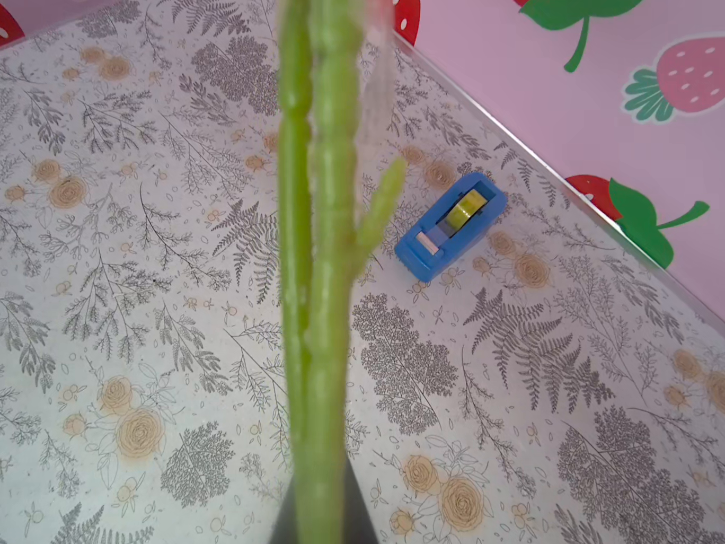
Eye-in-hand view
the blue tape dispenser near 465,211 span across (metres) = 0.056
the blue tape dispenser near 465,211 end-to-end length (metres) = 0.127
lens-to-blue tape dispenser near 465,211 distance (metres) = 0.363
